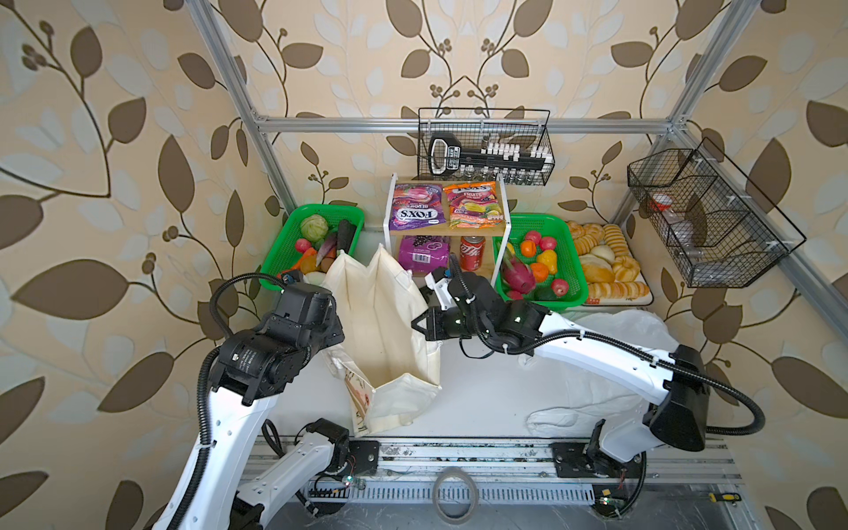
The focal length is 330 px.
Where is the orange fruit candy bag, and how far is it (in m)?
(468, 207), 0.770 m
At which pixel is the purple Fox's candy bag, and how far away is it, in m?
(410, 208), 0.781 m
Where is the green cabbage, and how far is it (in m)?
(314, 228), 1.122 m
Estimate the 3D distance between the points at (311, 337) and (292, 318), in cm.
5.3
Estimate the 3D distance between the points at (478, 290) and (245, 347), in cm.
33.7
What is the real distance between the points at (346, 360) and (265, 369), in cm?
23.7
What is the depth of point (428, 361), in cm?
64.6
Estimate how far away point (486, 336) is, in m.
0.55
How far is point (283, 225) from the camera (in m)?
1.12
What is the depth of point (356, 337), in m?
0.90
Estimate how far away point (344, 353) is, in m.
0.61
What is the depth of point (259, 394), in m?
0.38
